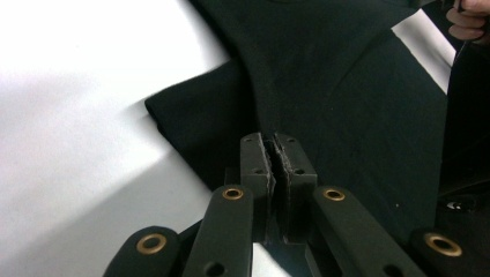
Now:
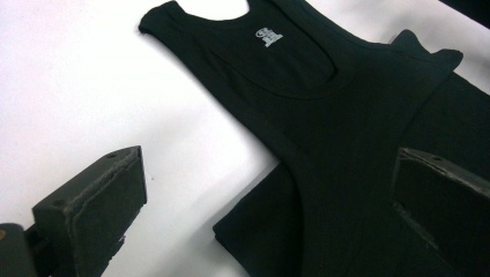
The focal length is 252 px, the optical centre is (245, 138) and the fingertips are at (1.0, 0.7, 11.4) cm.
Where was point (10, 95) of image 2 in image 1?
out of view
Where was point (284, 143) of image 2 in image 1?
[237, 27]
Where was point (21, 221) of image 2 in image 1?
out of view
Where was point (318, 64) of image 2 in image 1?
out of view
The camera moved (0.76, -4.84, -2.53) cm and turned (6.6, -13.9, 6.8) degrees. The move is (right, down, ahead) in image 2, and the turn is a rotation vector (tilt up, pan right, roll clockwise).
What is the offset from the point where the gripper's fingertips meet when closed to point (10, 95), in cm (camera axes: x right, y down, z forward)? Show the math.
Same point in image 1: out of view, so can't triangulate
Estimated depth ≈ 17.1 cm
Right of the camera ≈ -16.1 cm
Down from the camera ≈ -3.0 cm
From the fingertips = (right, down, depth) - fingertips = (-16.1, -3.0, 17.1) - (1.0, 0.7, 11.4) = (-17.1, -3.7, 5.7) cm
Between the fingers? no
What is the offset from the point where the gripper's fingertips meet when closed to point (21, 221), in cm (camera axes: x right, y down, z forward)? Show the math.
Same point in image 1: out of view, so can't triangulate
Estimated depth ≈ 13.5 cm
Right of the camera = (x - centre x) * depth / focal length = (21 - 245) * 13.5 / 252 = -12.0 cm
Down from the camera = (y - centre y) * depth / focal length = (221 - 138) * 13.5 / 252 = 4.4 cm
From the fingertips = (right, down, depth) - fingertips = (-12.0, 4.4, 13.5) - (1.0, 0.7, 11.4) = (-13.0, 3.7, 2.1) cm
Between the fingers? no
